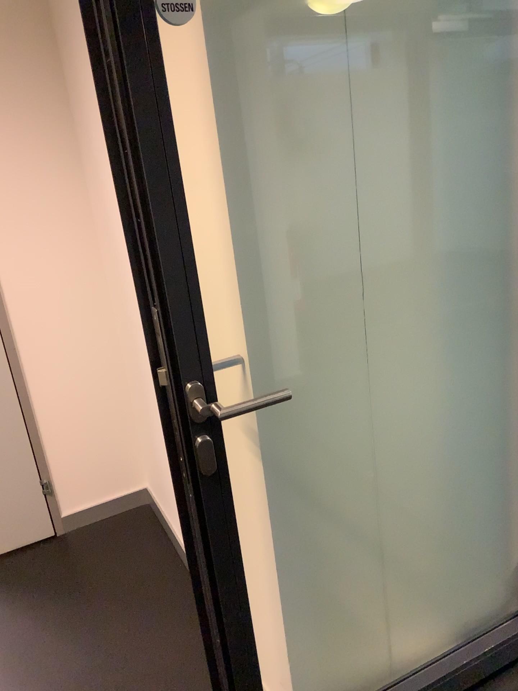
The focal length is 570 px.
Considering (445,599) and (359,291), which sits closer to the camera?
(359,291)

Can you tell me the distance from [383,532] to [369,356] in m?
0.45

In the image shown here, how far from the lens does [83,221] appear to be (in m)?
2.24

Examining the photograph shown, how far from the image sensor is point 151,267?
89 centimetres

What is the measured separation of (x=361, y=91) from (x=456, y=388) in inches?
28.2

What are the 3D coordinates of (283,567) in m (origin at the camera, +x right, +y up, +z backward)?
(0.06, -0.51, -1.28)

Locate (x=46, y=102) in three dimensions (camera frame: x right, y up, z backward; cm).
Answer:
(-78, 87, -211)

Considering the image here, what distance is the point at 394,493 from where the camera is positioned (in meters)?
1.37

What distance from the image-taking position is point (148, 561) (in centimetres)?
223

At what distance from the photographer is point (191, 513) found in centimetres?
103

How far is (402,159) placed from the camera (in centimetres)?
117

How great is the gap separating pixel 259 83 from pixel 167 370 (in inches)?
20.7

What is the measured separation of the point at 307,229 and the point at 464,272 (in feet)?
1.40

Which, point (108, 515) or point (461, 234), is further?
point (108, 515)

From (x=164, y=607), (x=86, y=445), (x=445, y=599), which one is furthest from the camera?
(x=86, y=445)

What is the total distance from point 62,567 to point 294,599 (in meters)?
1.32

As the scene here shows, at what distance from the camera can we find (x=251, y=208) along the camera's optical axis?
1.05 metres

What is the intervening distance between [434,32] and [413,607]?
1354mm

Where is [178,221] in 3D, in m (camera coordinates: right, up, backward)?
(-0.12, 0.18, -0.88)

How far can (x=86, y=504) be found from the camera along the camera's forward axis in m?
2.56

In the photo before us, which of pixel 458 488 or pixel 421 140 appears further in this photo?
pixel 458 488

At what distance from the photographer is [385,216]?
119 centimetres

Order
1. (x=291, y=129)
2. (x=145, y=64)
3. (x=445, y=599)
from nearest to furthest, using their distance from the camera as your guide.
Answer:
(x=145, y=64) < (x=291, y=129) < (x=445, y=599)
